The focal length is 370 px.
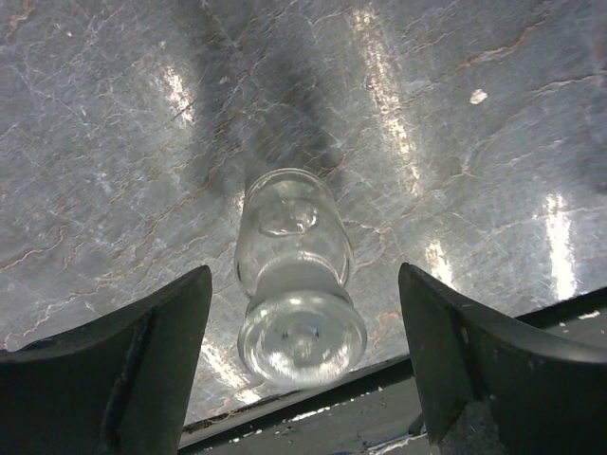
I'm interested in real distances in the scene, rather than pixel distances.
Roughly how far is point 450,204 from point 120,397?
169 millimetres

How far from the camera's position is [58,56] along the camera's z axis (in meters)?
0.143

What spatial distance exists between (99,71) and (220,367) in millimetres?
179

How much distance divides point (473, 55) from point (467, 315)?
0.392 feet

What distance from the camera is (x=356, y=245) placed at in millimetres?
200

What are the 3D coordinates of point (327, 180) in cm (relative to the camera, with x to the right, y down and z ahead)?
(0.9, -2.3, 18.0)

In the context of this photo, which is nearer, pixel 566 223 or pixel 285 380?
pixel 285 380

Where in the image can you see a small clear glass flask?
[296,275]

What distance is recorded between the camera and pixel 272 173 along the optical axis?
0.576 feet

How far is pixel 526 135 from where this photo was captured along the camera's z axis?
178 mm

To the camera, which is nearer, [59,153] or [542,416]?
[542,416]

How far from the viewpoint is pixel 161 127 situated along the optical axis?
16.0 cm

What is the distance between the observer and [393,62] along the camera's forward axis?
0.512 feet

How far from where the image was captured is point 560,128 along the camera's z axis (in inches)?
7.00

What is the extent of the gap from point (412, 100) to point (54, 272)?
197 millimetres

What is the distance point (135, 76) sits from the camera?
5.87 inches

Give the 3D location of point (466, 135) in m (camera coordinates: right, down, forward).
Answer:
(0.074, -0.045, 0.175)

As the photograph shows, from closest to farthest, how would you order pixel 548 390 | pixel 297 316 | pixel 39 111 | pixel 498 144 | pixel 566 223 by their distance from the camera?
pixel 548 390 < pixel 297 316 < pixel 39 111 < pixel 498 144 < pixel 566 223
